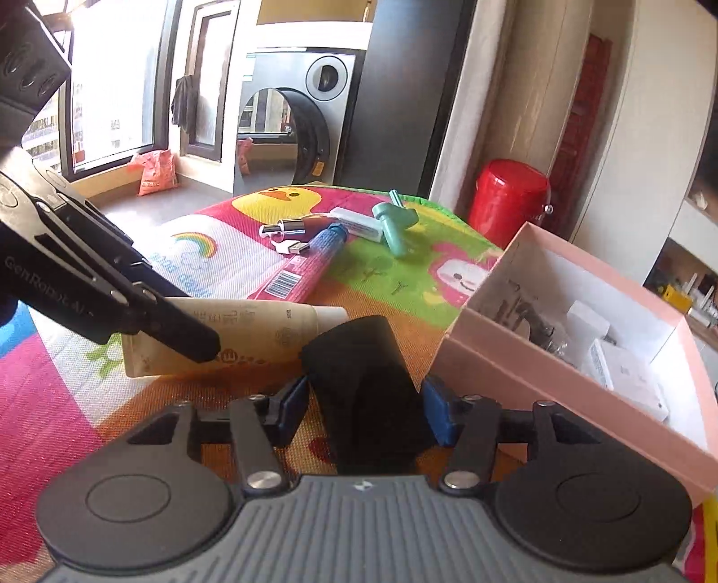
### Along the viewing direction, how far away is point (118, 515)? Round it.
4 centimeters

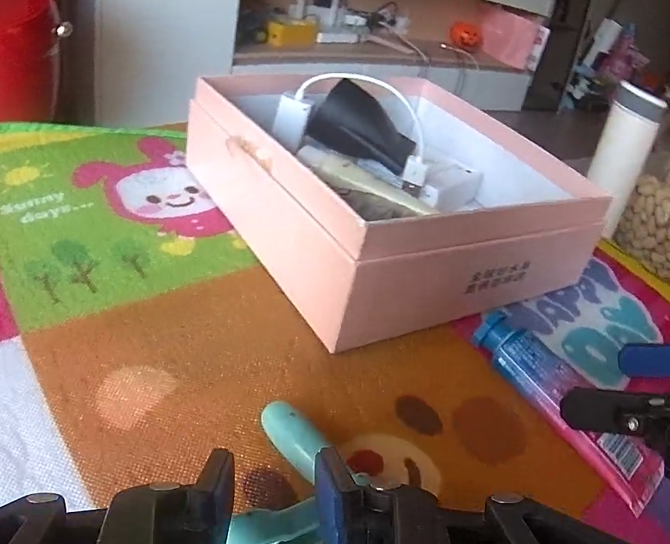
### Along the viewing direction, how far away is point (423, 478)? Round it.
20 centimeters

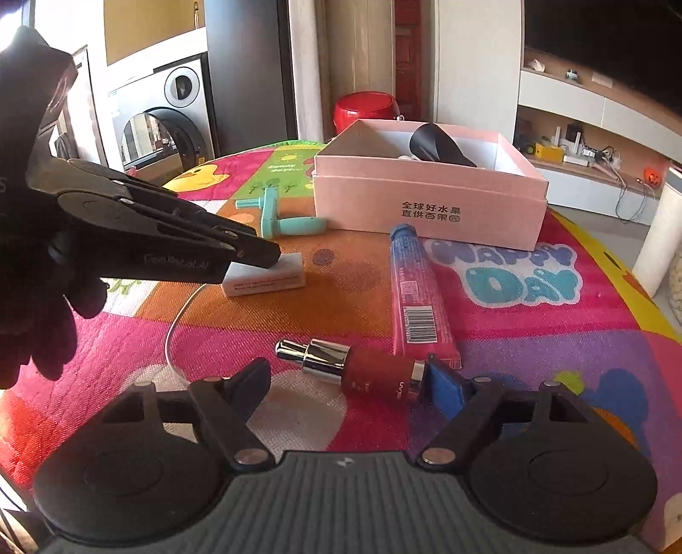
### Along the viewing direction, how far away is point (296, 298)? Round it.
21 centimeters

